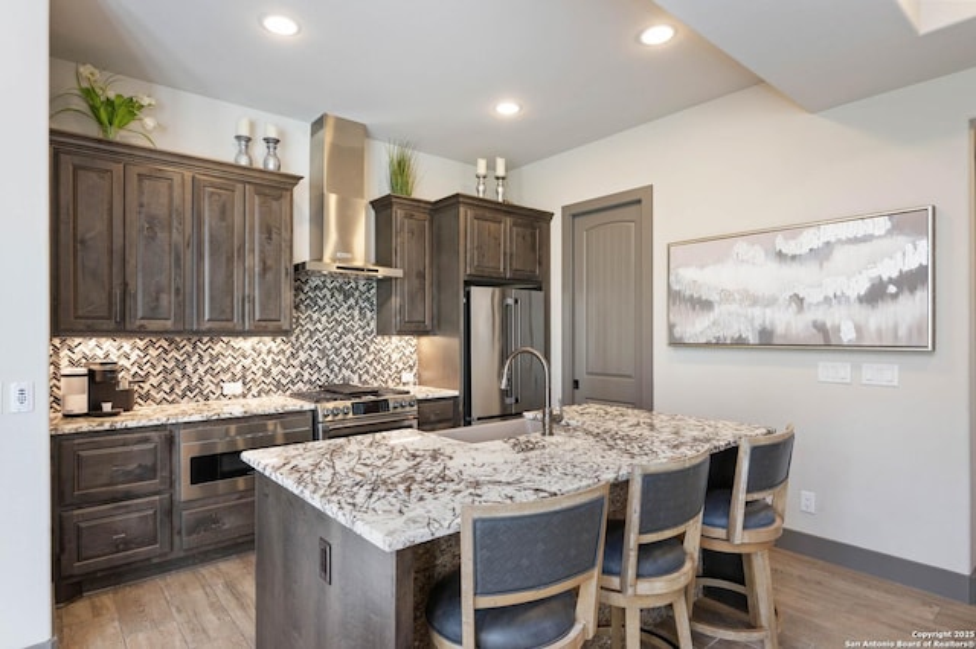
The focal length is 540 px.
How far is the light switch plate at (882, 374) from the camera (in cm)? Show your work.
Opposite edges: (861, 374), (898, 375)
Physical span ≈ 20.8 cm
Apparent span = sqrt((898 - 861)^2 + (375 - 374)^2) = 37 px
Depth = focal length * physical span / apparent span = 540 * 20.8 / 37 = 303.6 cm
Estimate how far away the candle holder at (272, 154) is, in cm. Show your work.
Opposite edges: (272, 136), (271, 171)
Physical span ≈ 23.5 cm
Apparent span = sqrt((272 - 271)^2 + (171 - 136)^2) = 35 px
Depth = focal length * physical span / apparent span = 540 * 23.5 / 35 = 362.6 cm
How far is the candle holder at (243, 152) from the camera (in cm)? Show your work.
Opposite edges: (243, 135), (243, 166)
Physical span ≈ 20.3 cm
Apparent span = 166 - 135 = 31 px
Depth = focal length * physical span / apparent span = 540 * 20.3 / 31 = 353.6 cm
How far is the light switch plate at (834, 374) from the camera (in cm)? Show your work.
Opposite edges: (817, 372), (851, 373)
Physical span ≈ 19.9 cm
Apparent span = sqrt((851 - 817)^2 + (373 - 372)^2) = 34 px
Depth = focal length * physical span / apparent span = 540 * 19.9 / 34 = 316.1 cm
